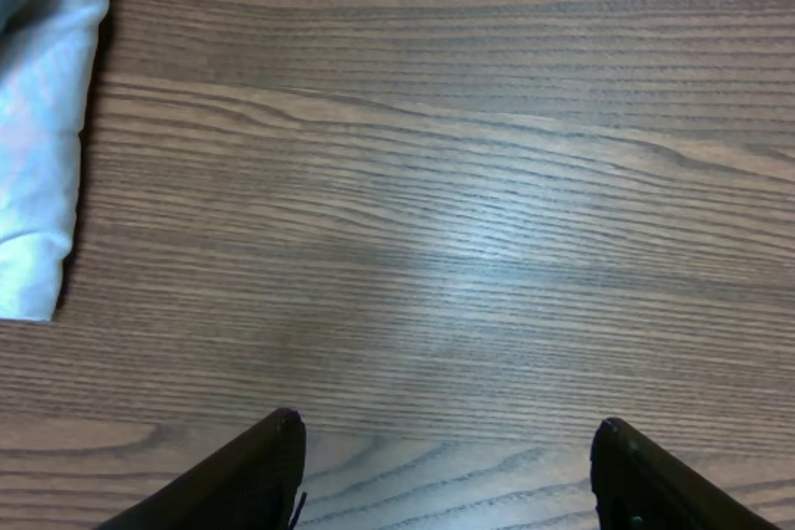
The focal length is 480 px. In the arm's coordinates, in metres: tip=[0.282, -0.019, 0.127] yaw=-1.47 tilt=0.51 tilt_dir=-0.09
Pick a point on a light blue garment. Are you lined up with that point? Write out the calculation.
Light blue garment: pixel (36, 72)
Spot straight below the gripper: (419, 348)
Error right in the image: about -0.152 m
Error up in the image: about 0.111 m
Image right, in the arm's axes = (cos(yaw), sin(yaw)) = (cos(-1.47), sin(-1.47)) = (0.101, -0.995)
Image up, in the arm's axes = (-sin(yaw), cos(yaw)) = (0.995, 0.101)
Move = error right * image right + error up * image up = -0.152 * (0.101, -0.995) + 0.111 * (0.995, 0.101) = (0.095, 0.162) m
New position = tip + move = (0.282, -0.019) + (0.095, 0.162) = (0.377, 0.143) m
Length of the move = sqrt(0.095^2 + 0.162^2) = 0.188 m
Lined up (within 0.02 m)? 0.188 >= 0.02, so no
